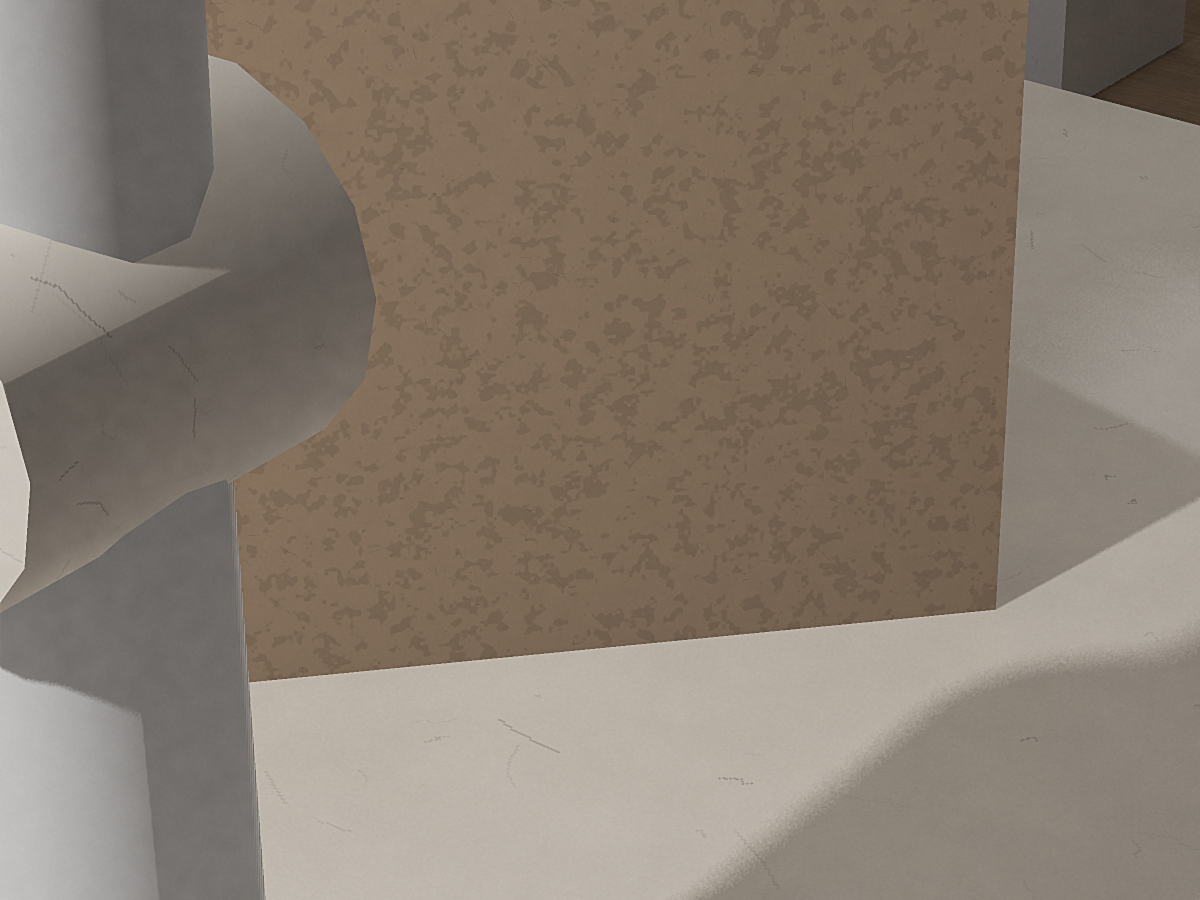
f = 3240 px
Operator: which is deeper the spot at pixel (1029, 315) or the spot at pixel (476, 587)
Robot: spot at pixel (1029, 315)
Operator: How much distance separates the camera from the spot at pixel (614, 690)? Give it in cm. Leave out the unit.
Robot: 75.5
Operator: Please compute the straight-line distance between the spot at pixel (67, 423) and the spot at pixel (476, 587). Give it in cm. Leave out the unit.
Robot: 31.4
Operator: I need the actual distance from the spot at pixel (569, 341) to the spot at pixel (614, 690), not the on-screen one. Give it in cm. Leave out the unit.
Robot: 8.5
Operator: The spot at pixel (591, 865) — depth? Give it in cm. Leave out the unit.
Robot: 69.4
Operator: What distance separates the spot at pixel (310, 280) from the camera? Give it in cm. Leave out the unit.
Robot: 48.4
